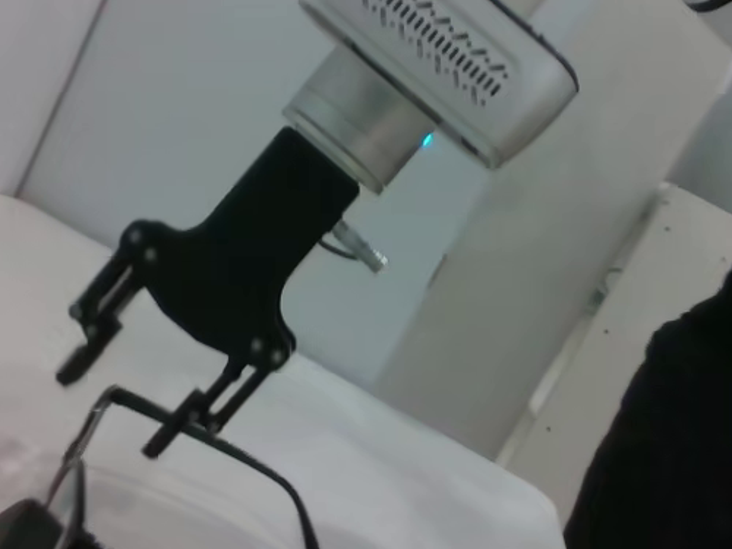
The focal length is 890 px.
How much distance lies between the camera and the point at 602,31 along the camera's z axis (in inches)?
68.57

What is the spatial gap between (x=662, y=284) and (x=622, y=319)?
0.11 meters

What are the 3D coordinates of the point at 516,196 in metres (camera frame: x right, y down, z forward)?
(0.296, -0.153, 1.757)

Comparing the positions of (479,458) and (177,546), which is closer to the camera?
(177,546)

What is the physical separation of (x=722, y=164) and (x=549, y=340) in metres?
1.07

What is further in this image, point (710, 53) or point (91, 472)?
point (710, 53)

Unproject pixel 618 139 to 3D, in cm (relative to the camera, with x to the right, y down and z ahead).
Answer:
(51.5, -27.5, 182.6)

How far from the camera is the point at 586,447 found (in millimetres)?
1859

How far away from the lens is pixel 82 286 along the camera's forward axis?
0.70 meters

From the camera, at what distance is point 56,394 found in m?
0.53

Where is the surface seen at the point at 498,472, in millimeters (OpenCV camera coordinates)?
(119, 178, 806)

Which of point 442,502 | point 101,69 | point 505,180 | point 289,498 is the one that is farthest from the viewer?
point 505,180

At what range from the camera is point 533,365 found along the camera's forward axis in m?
1.92

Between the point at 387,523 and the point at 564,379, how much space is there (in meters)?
1.36

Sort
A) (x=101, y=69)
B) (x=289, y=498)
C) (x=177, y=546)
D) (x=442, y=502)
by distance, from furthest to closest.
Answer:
1. (x=101, y=69)
2. (x=442, y=502)
3. (x=289, y=498)
4. (x=177, y=546)

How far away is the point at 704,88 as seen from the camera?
187.8cm

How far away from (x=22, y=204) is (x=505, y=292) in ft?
3.86

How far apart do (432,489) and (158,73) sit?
435mm

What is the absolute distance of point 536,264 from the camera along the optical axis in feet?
6.01

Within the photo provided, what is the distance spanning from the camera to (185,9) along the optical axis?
0.79m

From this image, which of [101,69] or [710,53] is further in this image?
[710,53]

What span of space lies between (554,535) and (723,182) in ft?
6.95

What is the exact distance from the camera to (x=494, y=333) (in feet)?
6.04
